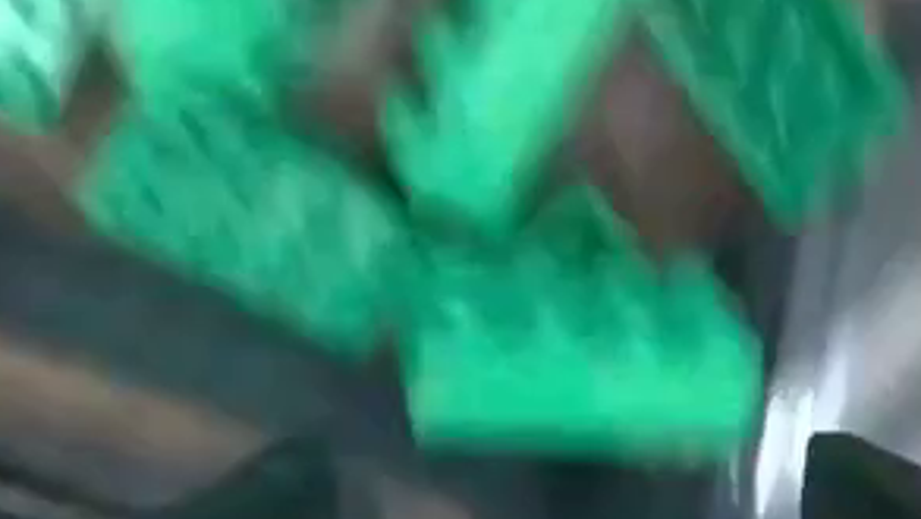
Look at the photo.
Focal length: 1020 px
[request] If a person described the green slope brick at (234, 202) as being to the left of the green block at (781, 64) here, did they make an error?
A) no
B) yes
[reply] A
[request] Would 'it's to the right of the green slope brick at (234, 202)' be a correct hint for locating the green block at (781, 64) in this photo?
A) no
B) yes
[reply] B
